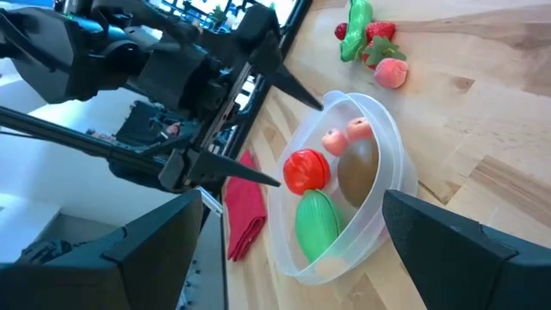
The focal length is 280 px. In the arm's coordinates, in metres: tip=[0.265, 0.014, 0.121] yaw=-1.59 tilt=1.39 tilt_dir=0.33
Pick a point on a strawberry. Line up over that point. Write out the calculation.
Strawberry: at (379, 34)
Where the gripper would land: (514, 273)
Error right in the image ≈ 0.024 m (measured in the arm's xy plane; from this camera angle, the point appears left of the landing spot)
Error up in the image ≈ 0.256 m
Image right, in the arm's axes = (cos(yaw), sin(yaw)) = (cos(-1.59), sin(-1.59)) = (-0.019, -1.000)
Image up, in the arm's axes = (-sin(yaw), cos(yaw)) = (1.000, -0.019)
Move = error right · image right + error up · image up = 0.024 · (-0.019, -1.000) + 0.256 · (1.000, -0.019) = (0.256, -0.029) m
Goal = tip + move = (0.265, 0.014) + (0.256, -0.029) = (0.521, -0.015) m
Distance to move = √(0.256² + (-0.029)²) = 0.258 m
Lined up before the move (within 0.02 m)? 0.258 ≥ 0.02, so no
